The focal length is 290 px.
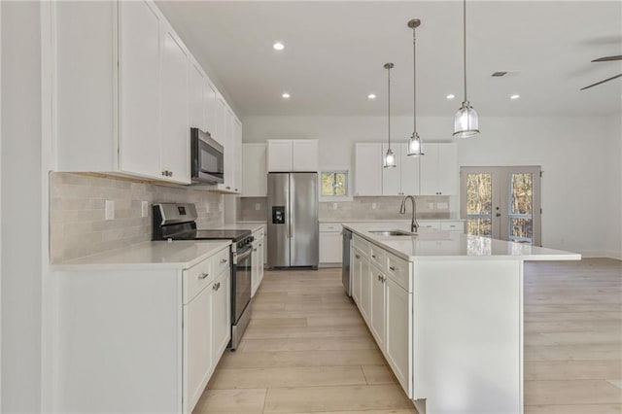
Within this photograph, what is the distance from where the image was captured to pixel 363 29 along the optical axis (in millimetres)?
2857

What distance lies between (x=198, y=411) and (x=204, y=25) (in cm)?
316

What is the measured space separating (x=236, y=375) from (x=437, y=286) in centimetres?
147

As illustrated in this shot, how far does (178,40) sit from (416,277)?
7.36 feet

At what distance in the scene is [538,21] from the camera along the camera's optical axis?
9.16 feet

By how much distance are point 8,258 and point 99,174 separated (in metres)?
0.55

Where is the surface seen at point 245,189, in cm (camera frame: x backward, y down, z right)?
(-536, -33, -122)

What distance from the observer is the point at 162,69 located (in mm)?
1820

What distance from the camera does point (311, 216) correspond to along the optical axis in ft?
16.5

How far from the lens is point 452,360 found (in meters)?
1.57

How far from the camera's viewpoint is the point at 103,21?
4.50 feet

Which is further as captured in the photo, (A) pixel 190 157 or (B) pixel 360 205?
(B) pixel 360 205

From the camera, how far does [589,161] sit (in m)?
6.02

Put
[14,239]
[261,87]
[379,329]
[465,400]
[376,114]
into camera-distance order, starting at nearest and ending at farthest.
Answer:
[14,239] → [465,400] → [379,329] → [261,87] → [376,114]

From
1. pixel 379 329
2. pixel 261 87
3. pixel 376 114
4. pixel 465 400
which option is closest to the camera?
pixel 465 400

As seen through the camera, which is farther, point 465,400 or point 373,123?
point 373,123

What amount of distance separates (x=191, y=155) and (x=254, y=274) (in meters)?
1.67

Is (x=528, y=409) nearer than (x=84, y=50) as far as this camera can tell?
No

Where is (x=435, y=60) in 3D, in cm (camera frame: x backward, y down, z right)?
(-353, -178, 152)

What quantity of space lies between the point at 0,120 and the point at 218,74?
2.89 meters

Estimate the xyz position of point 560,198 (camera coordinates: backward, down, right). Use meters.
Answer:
(-6.05, -0.17, 5.21)

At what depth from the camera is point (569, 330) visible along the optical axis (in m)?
2.67

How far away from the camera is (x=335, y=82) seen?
13.4 ft
